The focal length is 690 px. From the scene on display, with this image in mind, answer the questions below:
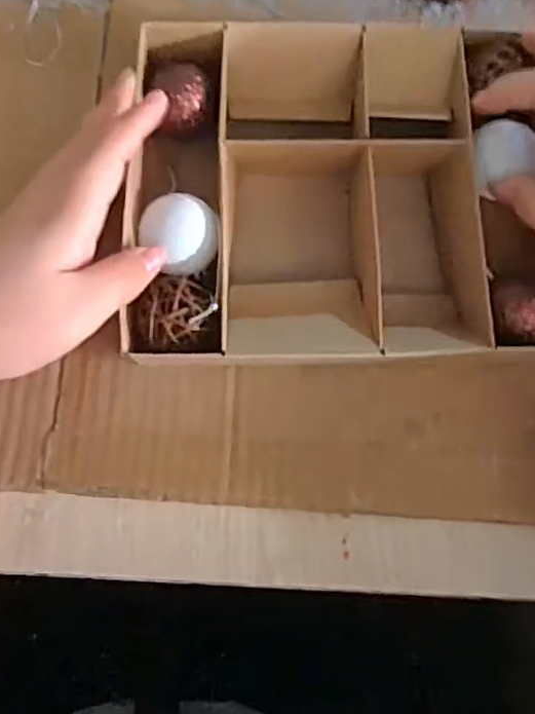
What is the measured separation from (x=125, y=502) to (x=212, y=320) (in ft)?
0.31

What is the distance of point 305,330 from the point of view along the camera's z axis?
1.107 feet

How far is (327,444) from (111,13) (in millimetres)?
260

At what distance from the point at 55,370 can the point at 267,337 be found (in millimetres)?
104

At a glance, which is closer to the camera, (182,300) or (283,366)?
(182,300)

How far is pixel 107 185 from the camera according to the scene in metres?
0.28

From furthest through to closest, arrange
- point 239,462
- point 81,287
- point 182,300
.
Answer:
1. point 239,462
2. point 182,300
3. point 81,287

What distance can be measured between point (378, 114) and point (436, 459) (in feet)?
0.56

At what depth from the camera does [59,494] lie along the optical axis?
326 millimetres

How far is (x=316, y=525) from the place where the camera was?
336 millimetres

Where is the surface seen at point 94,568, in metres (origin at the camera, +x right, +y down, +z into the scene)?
(-0.078, 0.093, 0.320)

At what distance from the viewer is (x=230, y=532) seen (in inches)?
13.02

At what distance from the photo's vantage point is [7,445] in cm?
32.7

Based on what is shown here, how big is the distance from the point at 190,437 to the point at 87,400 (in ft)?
0.17

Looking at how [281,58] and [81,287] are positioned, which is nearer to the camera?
[81,287]

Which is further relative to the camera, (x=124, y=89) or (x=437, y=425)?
(x=437, y=425)

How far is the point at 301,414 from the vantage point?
1.110ft

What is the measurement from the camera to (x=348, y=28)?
330mm

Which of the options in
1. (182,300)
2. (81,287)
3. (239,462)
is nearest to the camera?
(81,287)

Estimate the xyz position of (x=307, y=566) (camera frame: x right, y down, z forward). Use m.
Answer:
(0.018, 0.095, 0.333)

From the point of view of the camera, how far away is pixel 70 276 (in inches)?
10.60

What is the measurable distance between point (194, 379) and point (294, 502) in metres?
0.07

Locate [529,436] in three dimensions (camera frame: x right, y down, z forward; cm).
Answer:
(12.5, 3.6, 34.6)
